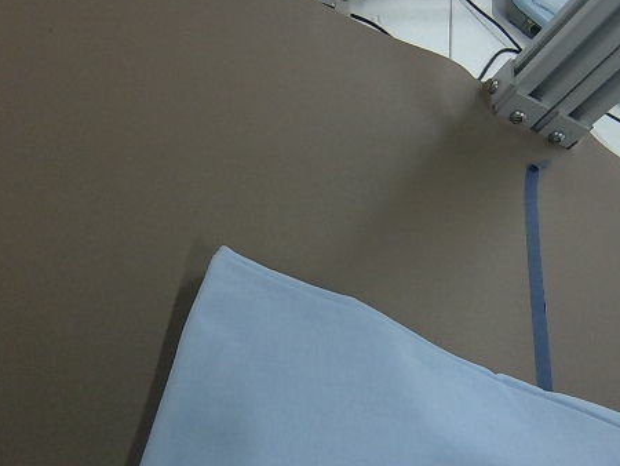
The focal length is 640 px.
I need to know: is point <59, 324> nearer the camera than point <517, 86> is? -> yes
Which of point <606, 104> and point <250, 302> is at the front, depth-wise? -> point <250, 302>
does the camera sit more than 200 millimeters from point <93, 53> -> yes
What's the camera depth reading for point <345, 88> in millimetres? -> 368 millimeters
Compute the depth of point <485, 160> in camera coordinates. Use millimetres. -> 390 millimeters
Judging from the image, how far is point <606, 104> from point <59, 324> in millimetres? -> 337 millimeters
